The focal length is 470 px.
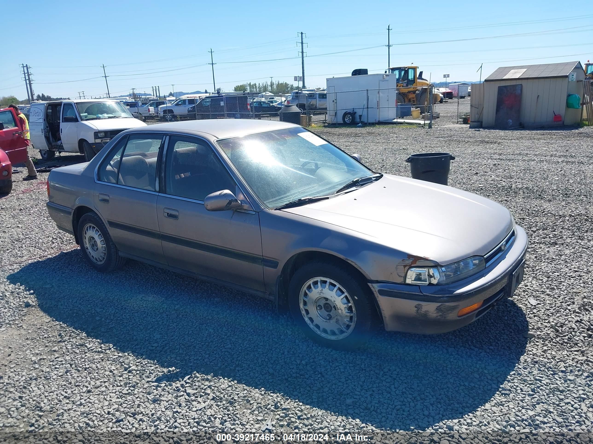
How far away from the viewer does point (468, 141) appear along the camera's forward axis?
52.3 feet

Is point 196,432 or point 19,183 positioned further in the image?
point 19,183

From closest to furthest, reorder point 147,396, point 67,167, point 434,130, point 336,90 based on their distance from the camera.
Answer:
1. point 147,396
2. point 67,167
3. point 434,130
4. point 336,90

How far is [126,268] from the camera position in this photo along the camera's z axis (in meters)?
5.47

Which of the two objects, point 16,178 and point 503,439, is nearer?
point 503,439

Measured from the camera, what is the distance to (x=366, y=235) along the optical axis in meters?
3.28

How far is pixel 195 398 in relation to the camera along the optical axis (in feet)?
10.3

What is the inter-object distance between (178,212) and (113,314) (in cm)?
117

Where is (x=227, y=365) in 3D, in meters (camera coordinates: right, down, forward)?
(-0.52, 1.08, 3.51)

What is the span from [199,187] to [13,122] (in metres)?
10.8

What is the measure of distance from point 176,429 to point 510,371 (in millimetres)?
2264

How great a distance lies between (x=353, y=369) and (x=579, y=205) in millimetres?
5556

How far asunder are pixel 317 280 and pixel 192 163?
169cm

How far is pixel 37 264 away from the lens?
5.89 meters

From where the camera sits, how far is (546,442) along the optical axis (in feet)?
8.51

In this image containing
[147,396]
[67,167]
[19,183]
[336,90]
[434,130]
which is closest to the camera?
[147,396]

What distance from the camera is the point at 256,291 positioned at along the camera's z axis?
3922 millimetres

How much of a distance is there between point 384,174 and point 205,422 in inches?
122

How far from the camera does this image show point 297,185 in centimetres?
406

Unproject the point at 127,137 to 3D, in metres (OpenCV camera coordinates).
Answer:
(-1.80, -0.90, 4.99)

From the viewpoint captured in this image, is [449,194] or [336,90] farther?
[336,90]

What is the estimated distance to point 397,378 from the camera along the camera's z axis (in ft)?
10.6

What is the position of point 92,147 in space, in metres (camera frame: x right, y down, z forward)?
(-5.85, -2.15, 13.41)
